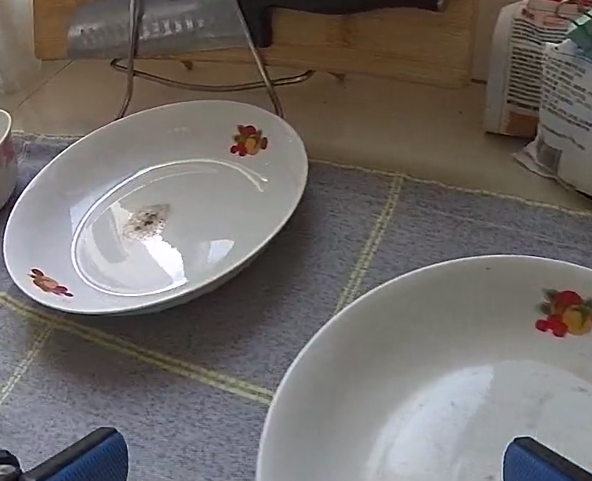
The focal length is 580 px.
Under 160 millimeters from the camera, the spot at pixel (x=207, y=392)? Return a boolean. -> False
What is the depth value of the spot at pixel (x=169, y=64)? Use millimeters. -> About 503 millimeters.
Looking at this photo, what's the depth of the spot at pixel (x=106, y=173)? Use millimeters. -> About 368 millimeters.
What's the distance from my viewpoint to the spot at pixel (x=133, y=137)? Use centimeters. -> About 37.7 centimeters.
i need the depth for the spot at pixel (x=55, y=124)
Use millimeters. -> About 465 millimeters.
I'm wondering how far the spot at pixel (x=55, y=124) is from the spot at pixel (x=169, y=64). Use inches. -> About 4.5 inches.
